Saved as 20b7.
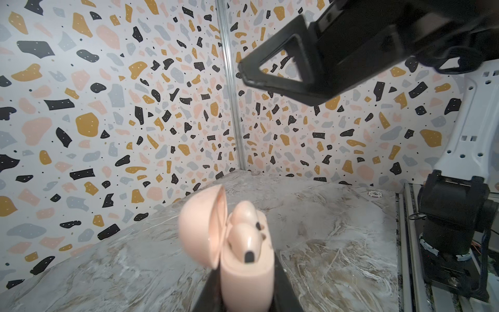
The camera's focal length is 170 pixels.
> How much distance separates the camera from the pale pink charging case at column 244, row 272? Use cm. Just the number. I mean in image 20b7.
5.9
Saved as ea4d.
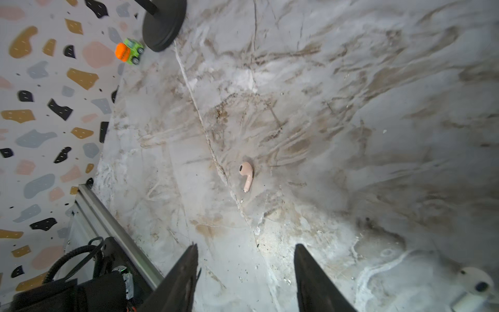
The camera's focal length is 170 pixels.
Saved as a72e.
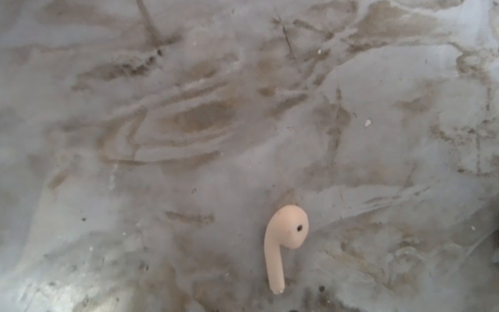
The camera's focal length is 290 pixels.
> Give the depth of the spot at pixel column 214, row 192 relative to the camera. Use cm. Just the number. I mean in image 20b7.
7.8
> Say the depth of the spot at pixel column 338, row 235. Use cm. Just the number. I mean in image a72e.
12.6
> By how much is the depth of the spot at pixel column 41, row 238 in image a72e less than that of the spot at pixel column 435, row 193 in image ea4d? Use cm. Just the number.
2.8
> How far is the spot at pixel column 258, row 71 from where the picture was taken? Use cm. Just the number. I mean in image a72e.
11.9
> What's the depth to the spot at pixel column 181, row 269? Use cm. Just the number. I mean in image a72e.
11.1
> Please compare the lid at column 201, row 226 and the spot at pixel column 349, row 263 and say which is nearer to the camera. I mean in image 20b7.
lid at column 201, row 226
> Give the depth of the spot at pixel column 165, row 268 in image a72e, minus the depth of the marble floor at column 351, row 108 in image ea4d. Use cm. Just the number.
-5.4
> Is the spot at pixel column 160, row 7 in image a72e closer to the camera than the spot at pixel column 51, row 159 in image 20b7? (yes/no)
Yes
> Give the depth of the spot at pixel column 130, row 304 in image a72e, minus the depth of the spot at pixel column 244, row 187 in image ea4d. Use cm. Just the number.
-10.0
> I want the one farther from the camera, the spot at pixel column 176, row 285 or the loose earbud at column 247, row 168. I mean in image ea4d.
loose earbud at column 247, row 168
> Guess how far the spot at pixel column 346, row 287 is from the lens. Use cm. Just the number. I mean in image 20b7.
31.6
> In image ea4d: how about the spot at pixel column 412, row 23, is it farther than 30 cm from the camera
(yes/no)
No
